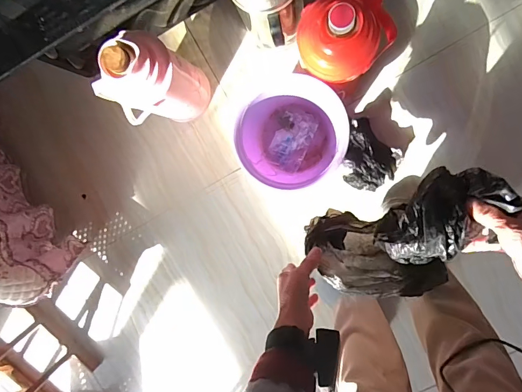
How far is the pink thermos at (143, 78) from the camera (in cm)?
87.4
